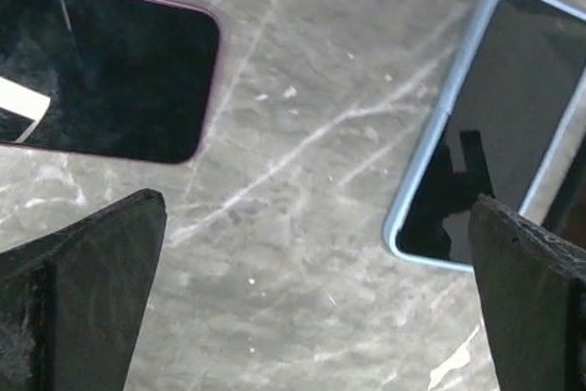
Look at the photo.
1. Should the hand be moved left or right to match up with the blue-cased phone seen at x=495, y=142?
Right for the blue-cased phone seen at x=495, y=142.
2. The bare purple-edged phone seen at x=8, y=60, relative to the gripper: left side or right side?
Left, as far as I can tell.
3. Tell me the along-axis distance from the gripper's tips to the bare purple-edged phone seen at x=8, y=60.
Around 2.9 inches to go.
